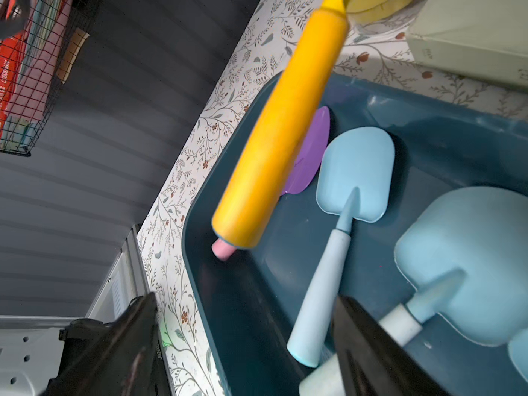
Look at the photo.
1. Quick question: if the gripper goes left, does it move away from the shovel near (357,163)? (Y/N)
Y
2. Up or down in the image: which way must the shovel move to reach the handle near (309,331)?
down
3. Is it true that advancing the gripper 0.1 m would make its fingertips overshoot the handle? (Y/N)
Y
4. Should the robot shift its gripper right or left to make more space between the gripper and the handle?
left
